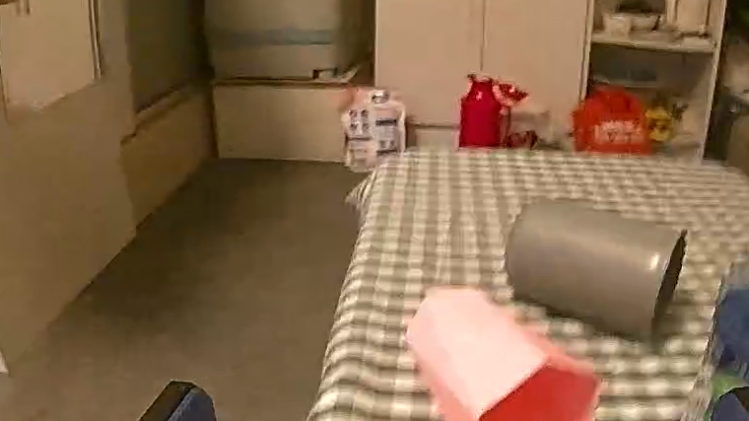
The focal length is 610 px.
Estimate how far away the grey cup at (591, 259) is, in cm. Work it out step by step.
Actual size ~ 7.0 cm
Edges: (576, 320), (605, 209)
Apparent size = sqrt((605 - 576)**2 + (320 - 209)**2) = 115 px
Distance = focal length * actual size / apparent size = 610 * 7.0 / 115 = 37.1 cm
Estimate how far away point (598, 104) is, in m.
1.888
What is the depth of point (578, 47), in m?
1.910
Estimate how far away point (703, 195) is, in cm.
56.5
